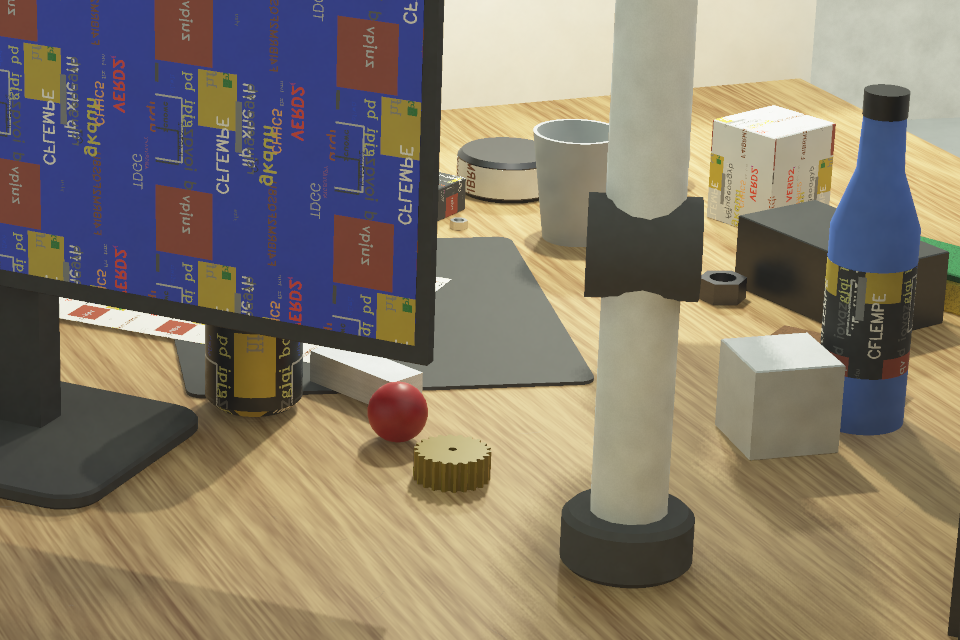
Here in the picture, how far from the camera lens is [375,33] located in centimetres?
162.9

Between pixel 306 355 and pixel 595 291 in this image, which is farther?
pixel 306 355

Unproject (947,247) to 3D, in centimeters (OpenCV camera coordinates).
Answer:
(36.0, -5.6, 217.2)

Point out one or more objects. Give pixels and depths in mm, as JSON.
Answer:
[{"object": "bottle", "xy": [874, 270], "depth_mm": 1849}, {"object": "cube", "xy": [779, 396], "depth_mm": 1829}]

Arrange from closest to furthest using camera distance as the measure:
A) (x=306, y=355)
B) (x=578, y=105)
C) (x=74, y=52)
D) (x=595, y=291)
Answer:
1. (x=595, y=291)
2. (x=74, y=52)
3. (x=306, y=355)
4. (x=578, y=105)

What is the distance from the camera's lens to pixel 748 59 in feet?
8.93

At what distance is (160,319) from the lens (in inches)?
80.46

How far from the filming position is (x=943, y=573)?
1.69 metres

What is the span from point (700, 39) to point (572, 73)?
0.449 feet

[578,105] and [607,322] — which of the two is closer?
[607,322]

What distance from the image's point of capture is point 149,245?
1.74m

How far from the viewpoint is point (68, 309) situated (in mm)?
2057

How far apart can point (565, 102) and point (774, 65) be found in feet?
0.76

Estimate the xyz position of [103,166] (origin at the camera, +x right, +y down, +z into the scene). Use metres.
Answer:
(-0.231, -0.094, 1.732)

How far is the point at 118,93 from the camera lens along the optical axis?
1712mm

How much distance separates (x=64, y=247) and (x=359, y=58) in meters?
0.25

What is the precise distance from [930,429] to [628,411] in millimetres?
351

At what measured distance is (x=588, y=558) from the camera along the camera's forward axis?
165.0cm
